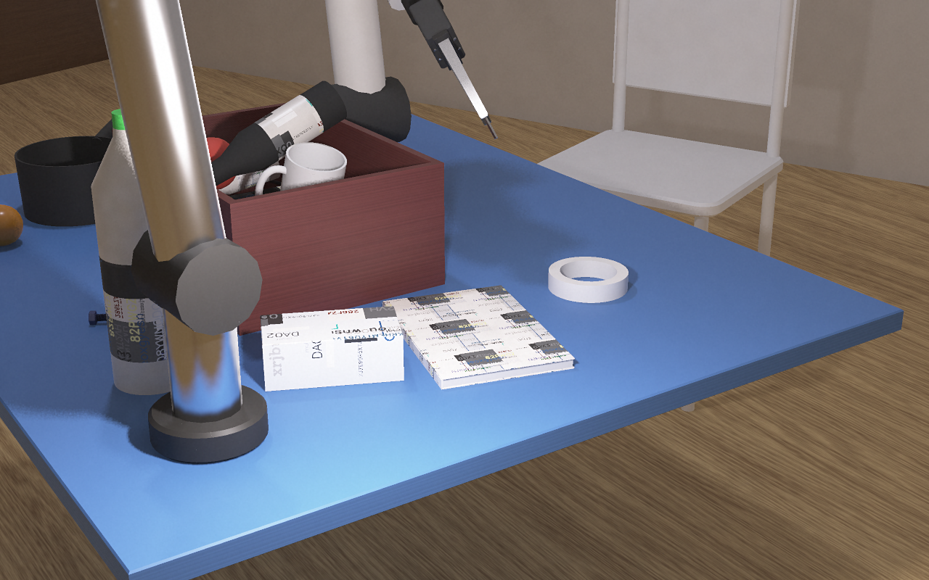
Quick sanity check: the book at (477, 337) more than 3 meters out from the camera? No.
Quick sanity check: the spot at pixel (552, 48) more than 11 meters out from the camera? No.
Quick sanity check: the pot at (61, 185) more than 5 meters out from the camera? No.
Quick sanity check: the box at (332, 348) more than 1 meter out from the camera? Yes.
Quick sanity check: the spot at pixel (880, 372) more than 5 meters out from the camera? No.
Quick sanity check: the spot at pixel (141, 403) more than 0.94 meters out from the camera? Yes.
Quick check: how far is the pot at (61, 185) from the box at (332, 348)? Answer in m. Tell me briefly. It's about 0.70 meters.
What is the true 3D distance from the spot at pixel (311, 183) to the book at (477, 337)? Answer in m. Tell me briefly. Roughly 0.33 meters.
